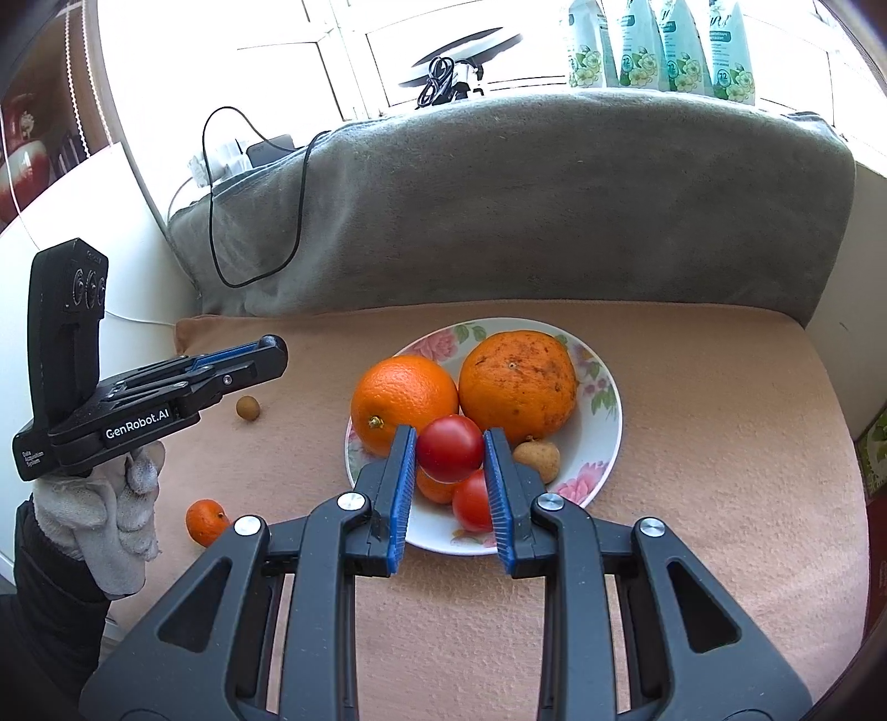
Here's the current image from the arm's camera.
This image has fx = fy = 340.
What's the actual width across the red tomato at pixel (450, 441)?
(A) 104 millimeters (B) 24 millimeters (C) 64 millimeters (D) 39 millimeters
B
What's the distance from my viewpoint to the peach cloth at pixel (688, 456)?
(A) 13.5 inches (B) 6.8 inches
B
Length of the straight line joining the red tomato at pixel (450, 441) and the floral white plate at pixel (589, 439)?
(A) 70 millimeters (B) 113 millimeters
B
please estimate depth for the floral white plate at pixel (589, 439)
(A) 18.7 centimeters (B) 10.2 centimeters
A
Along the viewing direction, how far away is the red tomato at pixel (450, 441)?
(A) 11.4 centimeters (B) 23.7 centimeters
A
